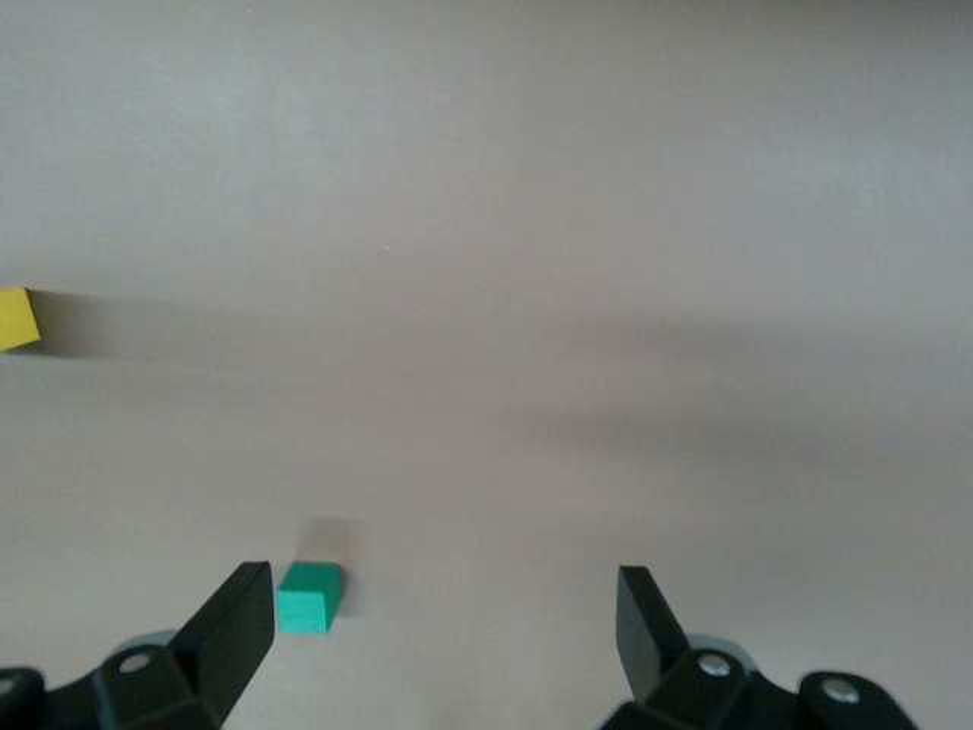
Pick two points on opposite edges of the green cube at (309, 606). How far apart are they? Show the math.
Real size ≈ 6.6 cm
Edges: (309, 563), (309, 633)
Size in the image = 633 - 563 = 70 px
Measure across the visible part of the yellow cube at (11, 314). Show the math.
Real size ≈ 5.0 cm
Edges: (4, 289), (20, 344)
Size in the image = √((20 - 4)² + (344 - 289)²) = 57 px
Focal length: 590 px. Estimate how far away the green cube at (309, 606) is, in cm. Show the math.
Distance = focal length · real size / size in the image = 590 · 6.6 / 70 = 55.6 cm
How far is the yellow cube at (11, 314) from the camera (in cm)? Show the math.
Distance = focal length · real size / size in the image = 590 · 5.0 / 57 = 51.8 cm
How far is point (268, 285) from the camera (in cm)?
52.9
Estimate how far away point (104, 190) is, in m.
0.509
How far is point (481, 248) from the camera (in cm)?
51.6
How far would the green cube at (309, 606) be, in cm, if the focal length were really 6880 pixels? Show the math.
Distance = focal length · real size / size in the image = 6880 · 6.6 / 70 = 648.7 cm
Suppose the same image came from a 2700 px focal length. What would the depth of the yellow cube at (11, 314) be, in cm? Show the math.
Distance = focal length · real size / size in the image = 2700 · 5.0 / 57 = 236.8 cm
